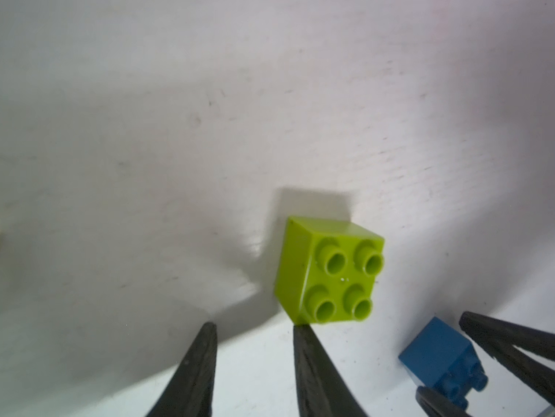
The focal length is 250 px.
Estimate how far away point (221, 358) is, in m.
0.101
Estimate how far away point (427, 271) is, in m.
0.128
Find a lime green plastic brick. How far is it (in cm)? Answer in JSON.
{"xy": [332, 252], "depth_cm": 8.2}
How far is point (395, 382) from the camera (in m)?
0.142
